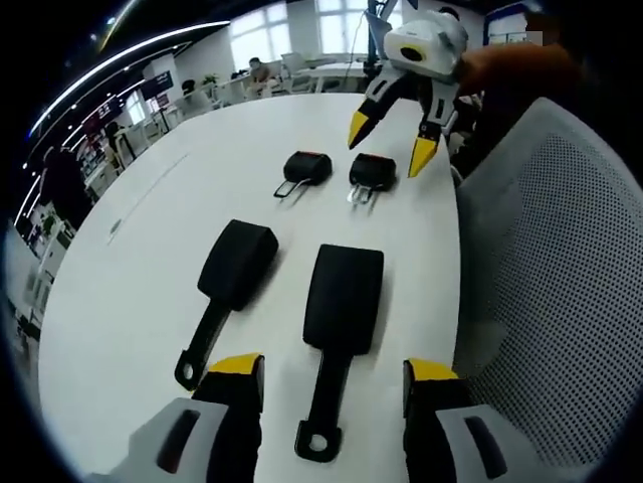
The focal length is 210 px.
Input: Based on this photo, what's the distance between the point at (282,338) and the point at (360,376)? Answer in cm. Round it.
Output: About 7 centimetres.
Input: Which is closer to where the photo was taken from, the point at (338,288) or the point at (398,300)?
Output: The point at (338,288).
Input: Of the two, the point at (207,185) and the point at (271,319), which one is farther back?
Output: The point at (207,185).
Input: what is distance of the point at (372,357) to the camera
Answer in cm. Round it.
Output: About 14 centimetres.
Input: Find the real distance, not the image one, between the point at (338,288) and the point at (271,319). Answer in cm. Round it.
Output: About 6 centimetres.
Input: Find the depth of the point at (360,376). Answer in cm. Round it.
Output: About 14 centimetres.
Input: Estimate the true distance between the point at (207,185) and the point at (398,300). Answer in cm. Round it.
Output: About 31 centimetres.
